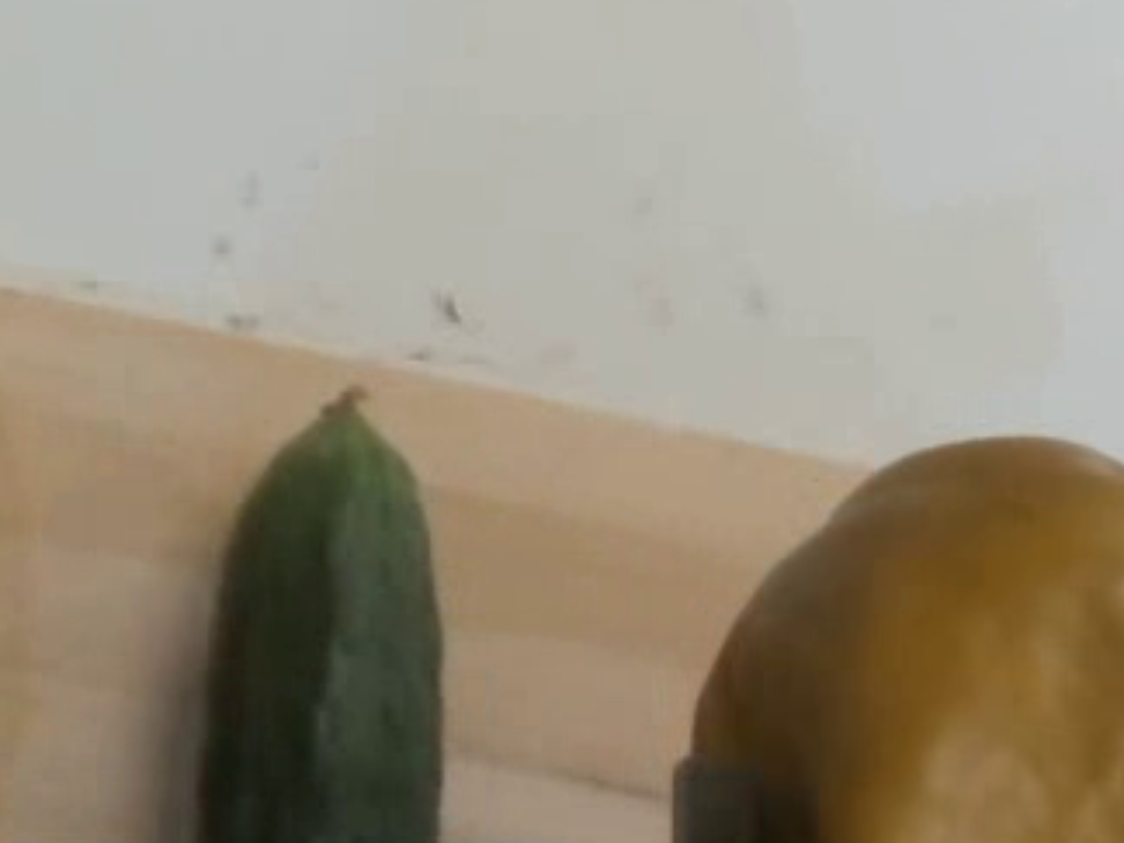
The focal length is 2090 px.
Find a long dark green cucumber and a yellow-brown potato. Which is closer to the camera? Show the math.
Long dark green cucumber: pixel (324, 674), depth: about 31.9 cm
Yellow-brown potato: pixel (1011, 692), depth: about 16.3 cm
Comparison: 16.3 < 31.9
Closer to the camera: yellow-brown potato
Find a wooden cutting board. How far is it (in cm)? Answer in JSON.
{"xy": [64, 452], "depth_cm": 37.1}
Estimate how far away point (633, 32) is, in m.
0.432
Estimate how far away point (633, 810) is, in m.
0.354
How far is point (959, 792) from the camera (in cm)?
15.9
